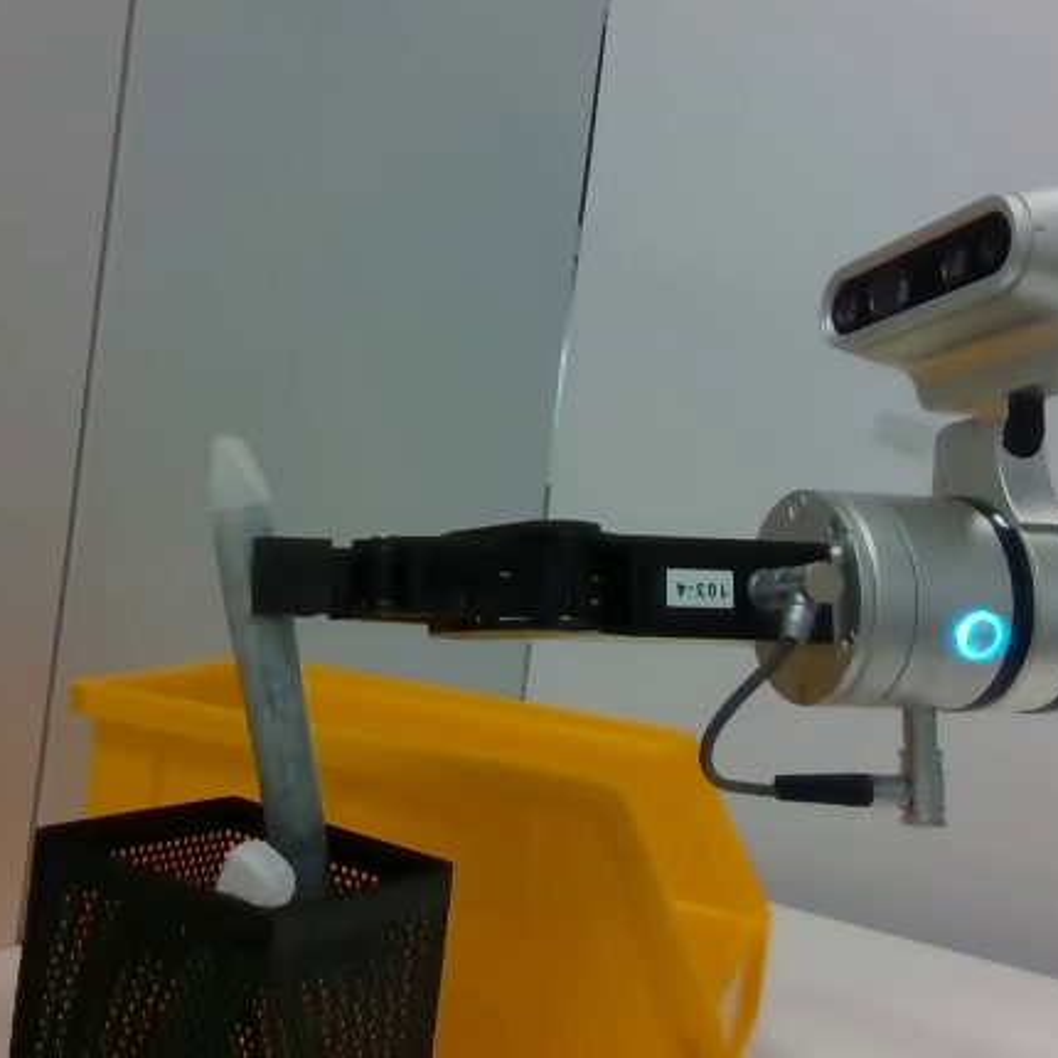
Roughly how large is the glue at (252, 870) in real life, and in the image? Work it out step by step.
Actual size: about 1.5 cm
Edge pixels: (226, 861), (293, 885)
Size in pixels = sqrt((293 - 226)^2 + (885 - 861)^2) = 71 px
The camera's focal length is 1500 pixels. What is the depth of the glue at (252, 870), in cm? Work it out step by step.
Distance from the camera = focal length * actual size / size in pixels = 1500 * 1.5 / 71 = 31.7 cm
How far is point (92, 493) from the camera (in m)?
0.611
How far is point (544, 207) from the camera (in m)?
0.913
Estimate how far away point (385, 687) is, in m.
0.597
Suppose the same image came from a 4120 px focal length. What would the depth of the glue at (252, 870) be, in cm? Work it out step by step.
Distance from the camera = focal length * actual size / size in pixels = 4120 * 1.5 / 71 = 87.0 cm
